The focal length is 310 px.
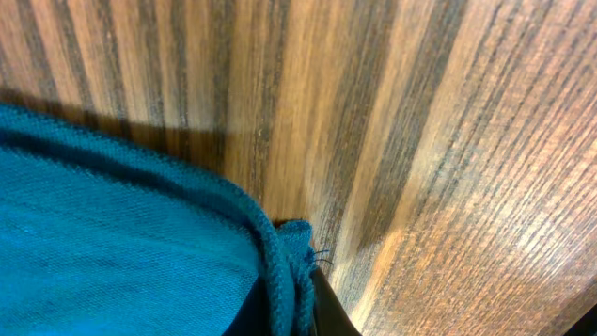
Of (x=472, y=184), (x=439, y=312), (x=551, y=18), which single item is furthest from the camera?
(x=439, y=312)

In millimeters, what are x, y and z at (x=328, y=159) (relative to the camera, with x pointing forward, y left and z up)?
(75, -7, 2)

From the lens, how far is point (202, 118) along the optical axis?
0.226 ft

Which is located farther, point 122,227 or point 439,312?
point 439,312

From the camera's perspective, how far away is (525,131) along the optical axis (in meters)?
0.072

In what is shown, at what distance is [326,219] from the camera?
0.085 meters

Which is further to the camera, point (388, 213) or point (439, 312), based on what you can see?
point (439, 312)

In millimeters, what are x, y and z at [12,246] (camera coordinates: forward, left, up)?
(85, 81, -22)

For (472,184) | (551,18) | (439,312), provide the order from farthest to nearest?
(439,312) > (472,184) > (551,18)

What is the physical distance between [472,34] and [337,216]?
0.052 meters

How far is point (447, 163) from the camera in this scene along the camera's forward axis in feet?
0.251

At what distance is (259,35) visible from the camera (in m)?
0.060

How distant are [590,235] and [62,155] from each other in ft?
0.483

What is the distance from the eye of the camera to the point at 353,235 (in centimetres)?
8.9

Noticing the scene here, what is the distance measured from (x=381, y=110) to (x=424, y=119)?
0.42 inches

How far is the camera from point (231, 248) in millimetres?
86

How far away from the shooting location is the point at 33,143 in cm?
7.0

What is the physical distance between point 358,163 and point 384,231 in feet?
0.082

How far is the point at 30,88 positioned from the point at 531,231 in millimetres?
134

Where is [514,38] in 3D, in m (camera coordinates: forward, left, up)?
(0.061, -0.044, 0.026)

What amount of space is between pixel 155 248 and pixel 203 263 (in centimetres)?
1.4

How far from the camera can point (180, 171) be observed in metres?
0.074

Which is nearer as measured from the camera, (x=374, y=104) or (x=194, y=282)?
(x=374, y=104)
